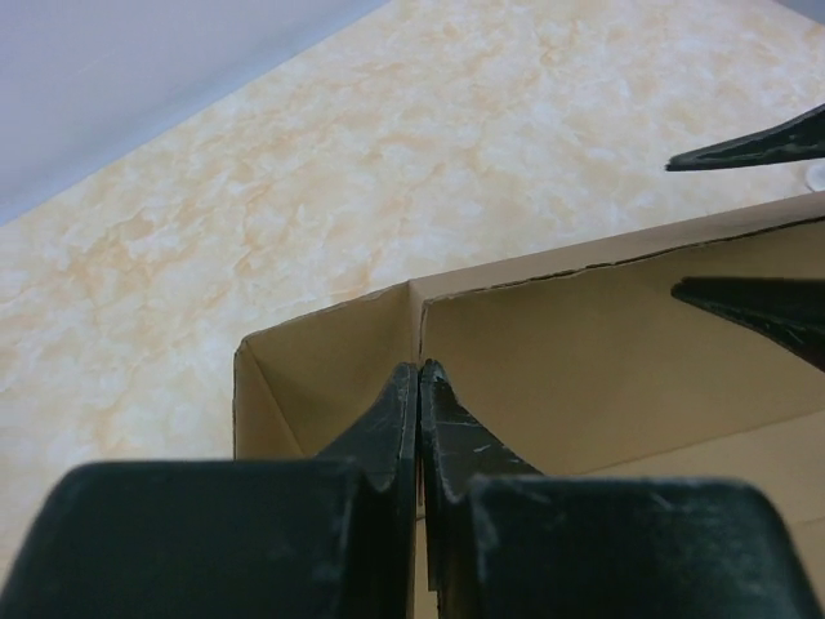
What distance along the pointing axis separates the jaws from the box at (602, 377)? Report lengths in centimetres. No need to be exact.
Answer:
5 cm ahead.
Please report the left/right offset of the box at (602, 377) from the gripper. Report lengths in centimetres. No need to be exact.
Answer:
9 cm to the right to line up with the box at (602, 377).
